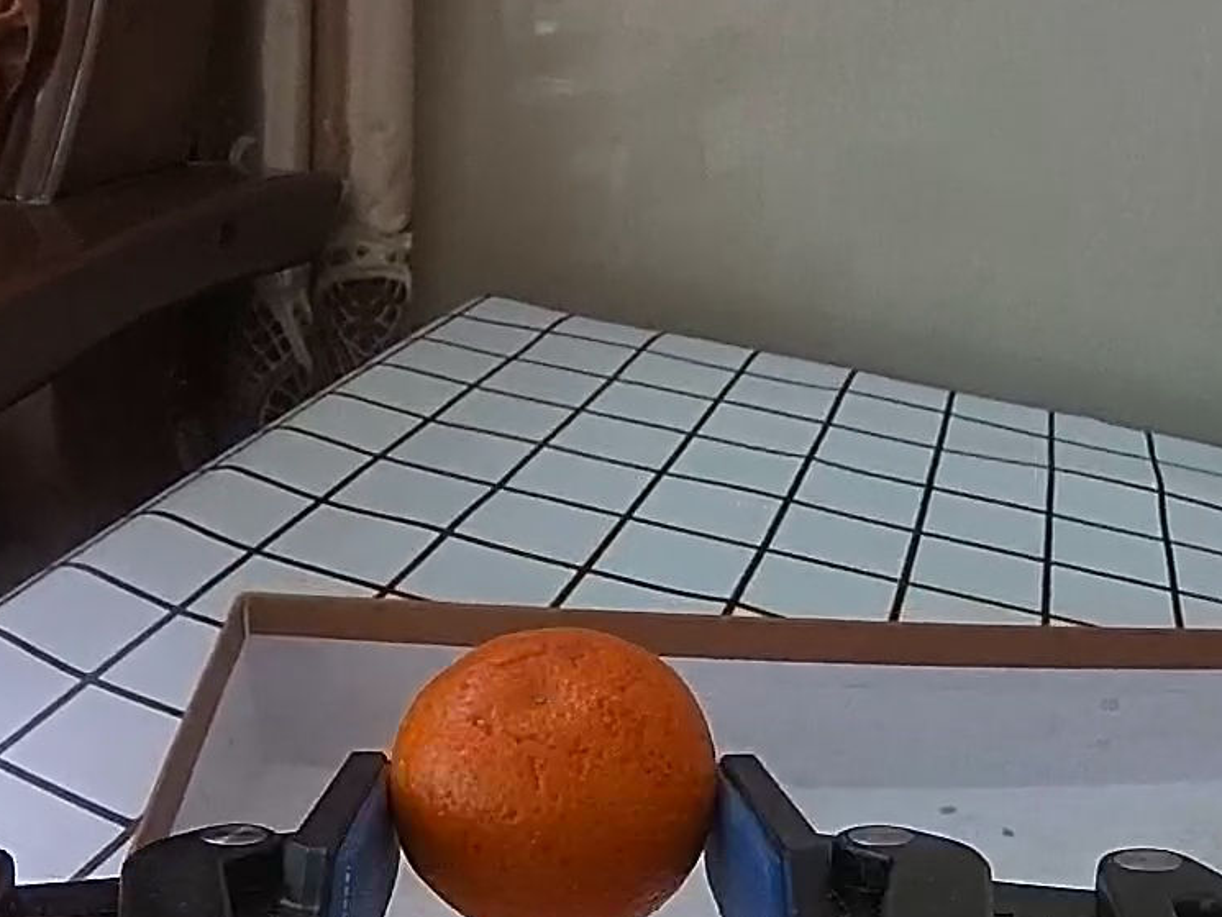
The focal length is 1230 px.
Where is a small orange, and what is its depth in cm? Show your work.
Pixel: (551, 763)
Edges: (444, 671), (668, 895)
Span in pixels = sqrt((668 - 444)^2 + (895 - 671)^2) = 317 px
Actual span ≈ 3.7 cm
Depth = focal length * actual span / span in pixels = 1230 * 3.7 / 317 = 14.4 cm
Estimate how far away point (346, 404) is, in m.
0.48
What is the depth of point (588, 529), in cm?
40.2
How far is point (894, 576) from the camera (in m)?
0.38
